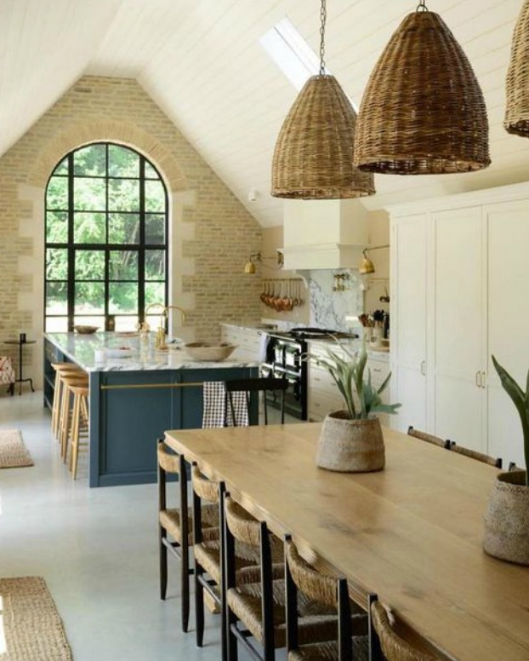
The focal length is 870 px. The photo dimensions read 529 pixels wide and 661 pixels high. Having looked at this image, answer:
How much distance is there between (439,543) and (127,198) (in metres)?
11.1

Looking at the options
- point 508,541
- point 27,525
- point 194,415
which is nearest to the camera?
point 508,541

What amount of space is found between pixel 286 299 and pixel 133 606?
835 cm

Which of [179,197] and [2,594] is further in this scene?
[179,197]

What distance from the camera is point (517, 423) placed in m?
6.05

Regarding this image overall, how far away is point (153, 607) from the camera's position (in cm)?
425

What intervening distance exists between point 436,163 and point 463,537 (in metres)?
1.39

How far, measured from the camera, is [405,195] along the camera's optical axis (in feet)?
29.3

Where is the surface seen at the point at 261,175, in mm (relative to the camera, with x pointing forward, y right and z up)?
(11814, -40, 2096)

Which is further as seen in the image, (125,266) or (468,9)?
(125,266)

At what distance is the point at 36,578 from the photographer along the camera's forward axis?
4.61 meters

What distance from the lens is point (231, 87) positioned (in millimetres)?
10036

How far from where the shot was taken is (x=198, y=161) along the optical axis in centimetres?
1315

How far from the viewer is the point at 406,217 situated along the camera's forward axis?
7369mm

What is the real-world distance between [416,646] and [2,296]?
36.4ft

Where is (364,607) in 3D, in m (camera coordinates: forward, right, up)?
(2.25, 0.26, -0.72)

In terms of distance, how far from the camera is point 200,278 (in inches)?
522

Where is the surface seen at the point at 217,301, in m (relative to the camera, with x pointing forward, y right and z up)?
(13.37, -0.72, 0.44)

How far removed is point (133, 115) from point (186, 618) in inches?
392

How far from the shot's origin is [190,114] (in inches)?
470

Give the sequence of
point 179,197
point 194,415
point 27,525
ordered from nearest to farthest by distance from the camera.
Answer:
point 27,525 → point 194,415 → point 179,197

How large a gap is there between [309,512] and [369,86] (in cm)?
139

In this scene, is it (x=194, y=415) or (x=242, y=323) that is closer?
(x=194, y=415)
